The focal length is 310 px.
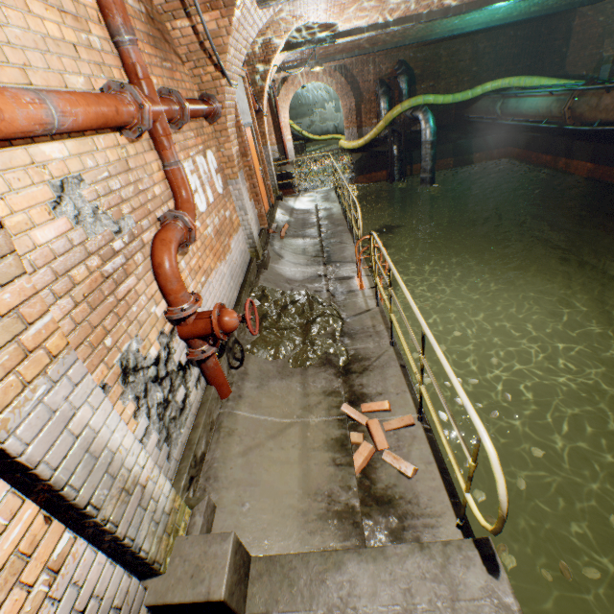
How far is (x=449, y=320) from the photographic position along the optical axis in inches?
496

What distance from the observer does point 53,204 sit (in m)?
1.76

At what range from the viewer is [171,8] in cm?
357

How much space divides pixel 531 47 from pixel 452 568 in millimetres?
23178

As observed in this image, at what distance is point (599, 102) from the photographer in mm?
9141

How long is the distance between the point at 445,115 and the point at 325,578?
21469 mm

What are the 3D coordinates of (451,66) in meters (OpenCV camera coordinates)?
(7.67, -12.77, 16.31)

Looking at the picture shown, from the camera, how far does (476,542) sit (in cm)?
216

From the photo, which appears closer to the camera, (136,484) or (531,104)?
(136,484)

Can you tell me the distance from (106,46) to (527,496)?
10344mm

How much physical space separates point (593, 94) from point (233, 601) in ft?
47.2

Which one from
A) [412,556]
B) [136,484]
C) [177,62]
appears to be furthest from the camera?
[177,62]

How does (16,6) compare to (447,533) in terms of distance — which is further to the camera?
(447,533)

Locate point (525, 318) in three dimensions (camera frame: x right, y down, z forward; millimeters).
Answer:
(8531, 431, 12000)

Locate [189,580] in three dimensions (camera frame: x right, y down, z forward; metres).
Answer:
(-0.73, 1.70, 1.90)

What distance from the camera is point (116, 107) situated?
7.07ft

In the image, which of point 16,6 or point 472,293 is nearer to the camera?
point 16,6

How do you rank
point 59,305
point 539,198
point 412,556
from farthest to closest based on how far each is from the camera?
point 539,198
point 412,556
point 59,305

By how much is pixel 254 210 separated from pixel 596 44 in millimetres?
17367

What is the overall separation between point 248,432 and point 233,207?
12.8 feet

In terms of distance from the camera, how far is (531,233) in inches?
607

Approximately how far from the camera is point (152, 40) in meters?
3.30

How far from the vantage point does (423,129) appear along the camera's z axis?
13.5 metres
